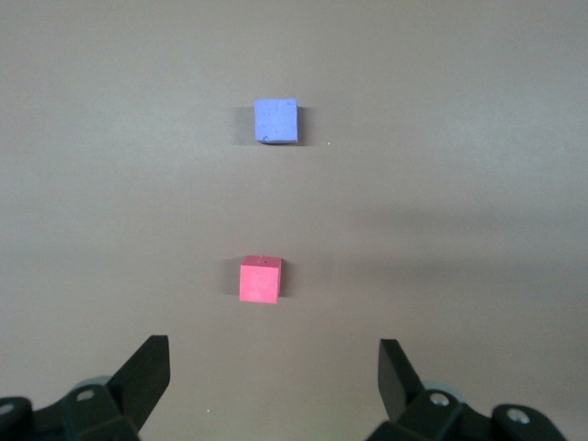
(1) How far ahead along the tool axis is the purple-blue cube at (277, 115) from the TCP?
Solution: 37.1 centimeters
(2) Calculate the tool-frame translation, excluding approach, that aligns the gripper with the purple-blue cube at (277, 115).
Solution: left by 1.9 centimeters, then up by 18.9 centimeters
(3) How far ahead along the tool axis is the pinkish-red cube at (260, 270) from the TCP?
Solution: 38.8 centimeters
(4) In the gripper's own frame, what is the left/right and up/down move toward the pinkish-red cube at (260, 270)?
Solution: left by 4.7 centimeters, then down by 4.4 centimeters
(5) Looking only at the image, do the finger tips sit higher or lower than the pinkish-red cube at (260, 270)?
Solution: lower
